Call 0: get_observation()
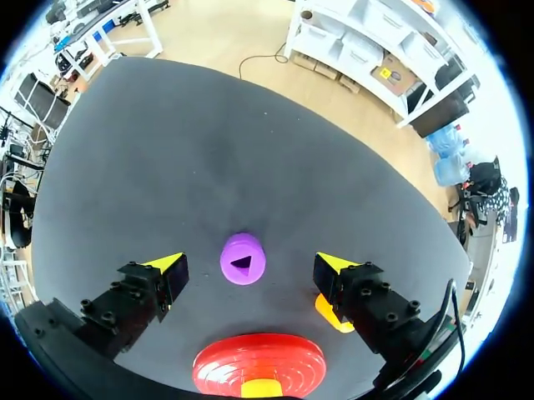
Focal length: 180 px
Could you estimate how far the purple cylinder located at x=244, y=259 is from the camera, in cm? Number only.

11.6

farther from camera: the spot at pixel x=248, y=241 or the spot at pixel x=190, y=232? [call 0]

spot at pixel x=190, y=232

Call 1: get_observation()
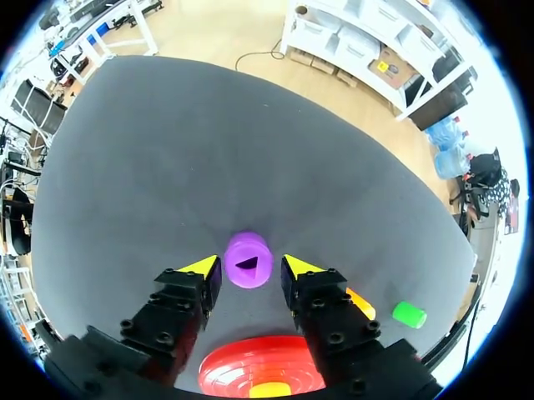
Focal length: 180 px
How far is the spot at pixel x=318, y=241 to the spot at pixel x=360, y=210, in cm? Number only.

5.6

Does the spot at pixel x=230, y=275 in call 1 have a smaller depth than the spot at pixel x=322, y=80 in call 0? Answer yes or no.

Yes

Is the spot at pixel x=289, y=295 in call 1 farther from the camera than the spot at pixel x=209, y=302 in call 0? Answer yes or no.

No

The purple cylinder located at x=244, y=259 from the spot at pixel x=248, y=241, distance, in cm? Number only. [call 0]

1.5

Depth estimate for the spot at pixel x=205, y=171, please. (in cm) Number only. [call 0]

17.0

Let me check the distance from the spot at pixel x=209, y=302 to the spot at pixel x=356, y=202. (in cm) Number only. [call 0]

18.9

